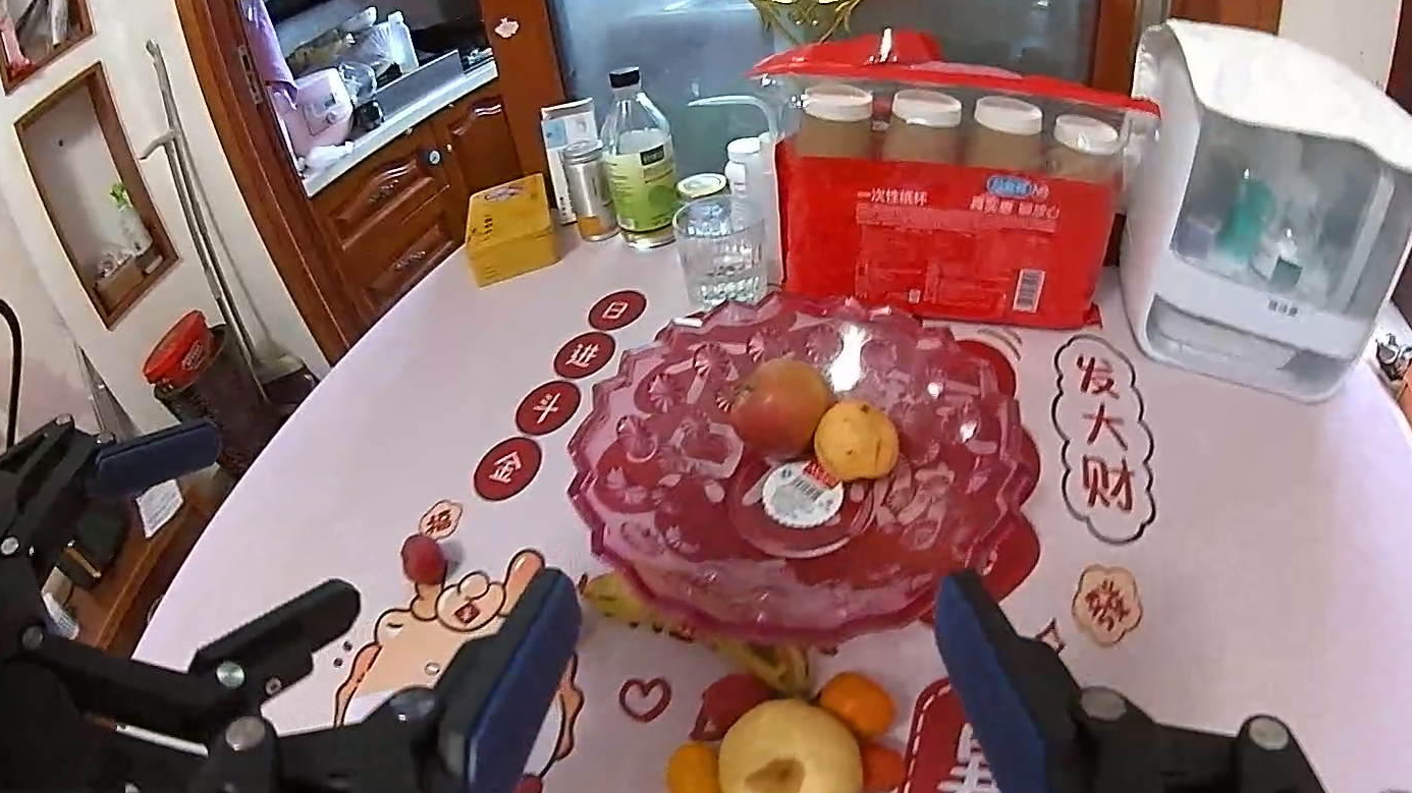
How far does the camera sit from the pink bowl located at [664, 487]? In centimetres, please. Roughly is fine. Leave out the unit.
40
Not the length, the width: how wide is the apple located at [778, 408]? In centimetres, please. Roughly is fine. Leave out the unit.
6
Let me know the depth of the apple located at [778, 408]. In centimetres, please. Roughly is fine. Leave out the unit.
40
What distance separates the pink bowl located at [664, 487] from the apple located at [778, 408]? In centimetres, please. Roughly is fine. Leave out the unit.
9
